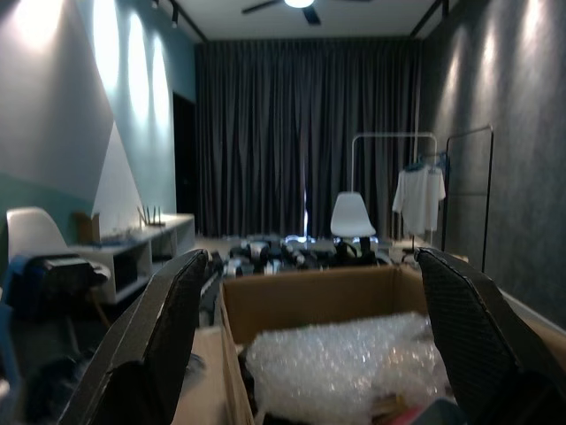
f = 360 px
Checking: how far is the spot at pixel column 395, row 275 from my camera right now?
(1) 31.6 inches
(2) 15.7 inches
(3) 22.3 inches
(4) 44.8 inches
3
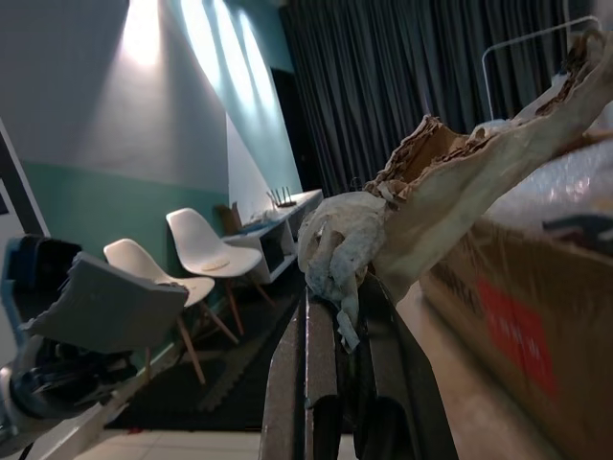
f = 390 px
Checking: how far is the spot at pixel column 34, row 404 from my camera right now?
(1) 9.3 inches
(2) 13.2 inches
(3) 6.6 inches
1
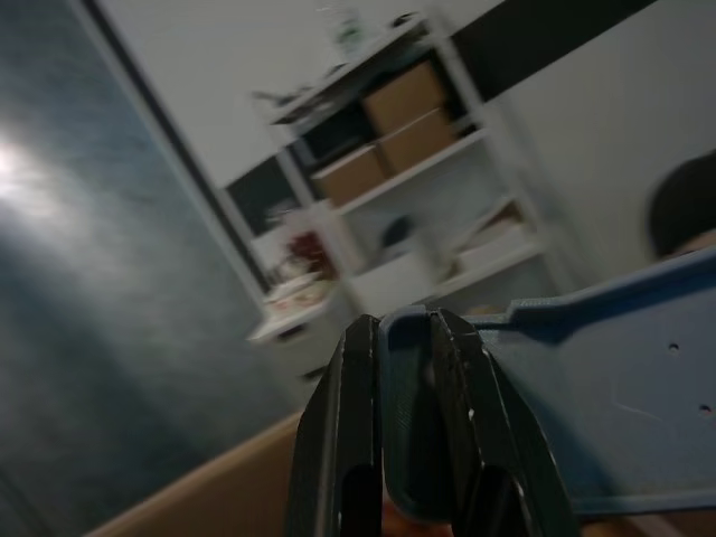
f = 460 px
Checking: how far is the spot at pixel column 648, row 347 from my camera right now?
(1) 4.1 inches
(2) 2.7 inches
1
